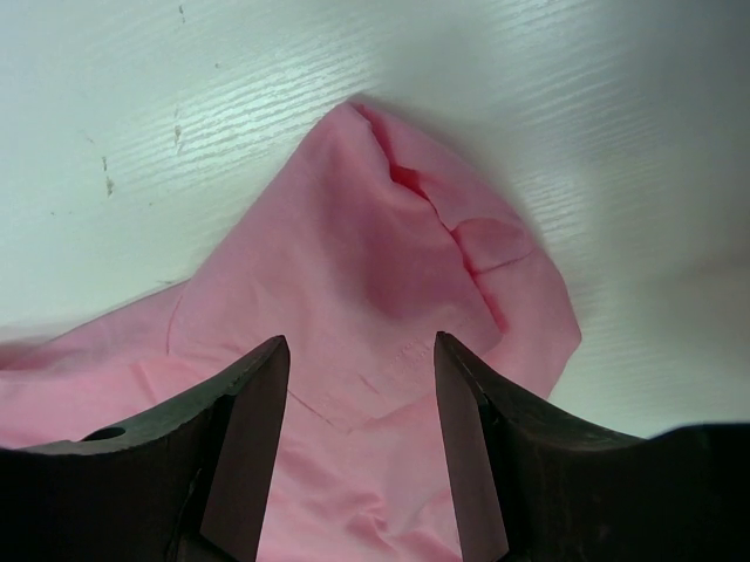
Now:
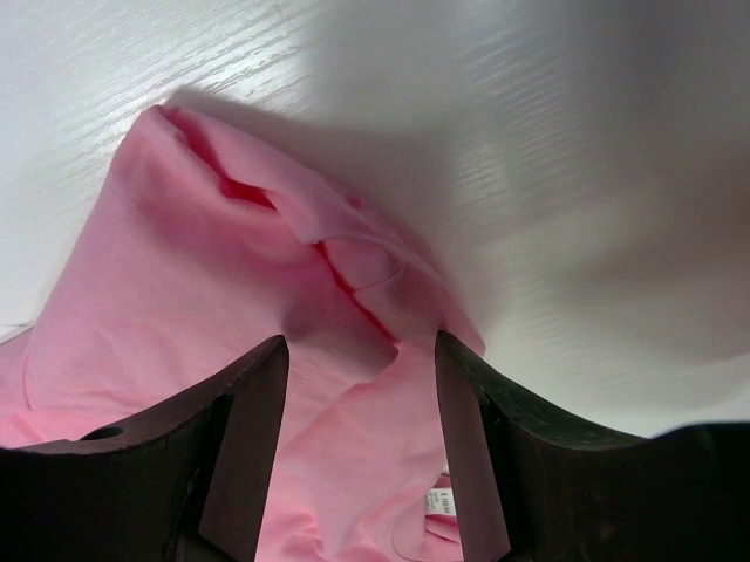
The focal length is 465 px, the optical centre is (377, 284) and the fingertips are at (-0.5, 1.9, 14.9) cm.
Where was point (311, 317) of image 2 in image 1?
[433, 296]
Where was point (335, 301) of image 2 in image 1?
[459, 282]
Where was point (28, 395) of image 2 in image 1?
[170, 340]
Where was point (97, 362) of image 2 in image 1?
[239, 315]
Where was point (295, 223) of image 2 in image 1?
[442, 206]
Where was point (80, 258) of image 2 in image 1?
[253, 221]
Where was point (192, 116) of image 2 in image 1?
[378, 112]
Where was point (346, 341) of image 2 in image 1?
[459, 321]
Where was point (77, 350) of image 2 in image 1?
[227, 301]
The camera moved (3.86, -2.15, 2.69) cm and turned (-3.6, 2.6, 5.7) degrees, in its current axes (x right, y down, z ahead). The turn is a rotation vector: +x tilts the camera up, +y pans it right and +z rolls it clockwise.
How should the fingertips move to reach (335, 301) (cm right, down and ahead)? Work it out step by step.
In image 1: (459, 282)
Lens distortion: small
Corrected for the turn = (459, 282) rotated by (3.6, -2.6, -5.7) degrees = (436, 246)
Parallax in x = 436 − 335 = 101 px
Pixels from centre = 436 − 377 = 59 px
Depth = (focal length × move right − pixels from centre × move ahead) ÷ parallax = (465 × 3.86 − 59 × 2.69) ÷ 101 = (1794.9 − 158.71) ÷ 101 = 1636.19 ÷ 101 = 16.2 cm
Right of the camera = (x − centre x) × depth ÷ focal length = (335 − 377) × 16.2 ÷ 465 = -1.5 cm
Down from the camera = (y − centre y) × depth ÷ focal length = (301 − 284) × 16.2 ÷ 465 = 0.6 cm
From the fingertips = (right, down, depth) − fingertips = (-1.5, 0.6, 16.2) − (-0.5, 1.9, 14.9) = (-1.0, -1.3, 1.3) cm
Between the fingers? no
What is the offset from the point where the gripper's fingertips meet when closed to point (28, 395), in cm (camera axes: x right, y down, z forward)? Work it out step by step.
In image 1: (170, 340)
Lens distortion: small
Corrected for the turn = (170, 340) rotated by (3.6, -2.6, -5.7) degrees = (151, 333)
Parallax in x = 151 − 28 = 123 px
Pixels from centre = 151 − 377 = -226 px
Depth = (focal length × move right − pixels from centre × move ahead) ÷ parallax = (465 × 3.86 − (-226) × 2.69) ÷ 123 = (1794.9 − (-607.94)) ÷ 123 = 2402.84 ÷ 123 = 19.5 cm
Right of the camera ≈ -14.9 cm
Down from the camera ≈ 4.7 cm
From the fingertips = (right, down, depth) − fingertips = (-14.9, 4.7, 19.5) − (-0.5, 1.9, 14.9) = (-14.4, 2.8, 4.6) cm
Between the fingers? no
